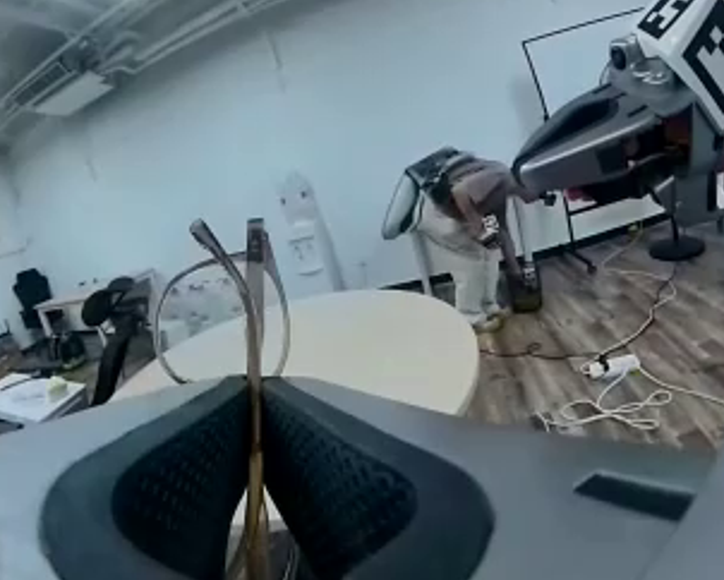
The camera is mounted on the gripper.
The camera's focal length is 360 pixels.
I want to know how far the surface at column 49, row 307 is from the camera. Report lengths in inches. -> I'd say 112.1 in.
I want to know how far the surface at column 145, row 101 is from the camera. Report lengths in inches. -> I'd say 115.8 in.
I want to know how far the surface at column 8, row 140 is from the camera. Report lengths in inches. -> I'd say 121.5 in.
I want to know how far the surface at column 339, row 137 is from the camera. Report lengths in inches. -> I'd say 117.8 in.
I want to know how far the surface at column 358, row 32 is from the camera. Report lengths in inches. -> I'd say 105.1 in.
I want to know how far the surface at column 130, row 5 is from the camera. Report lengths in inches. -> I'd say 82.4 in.
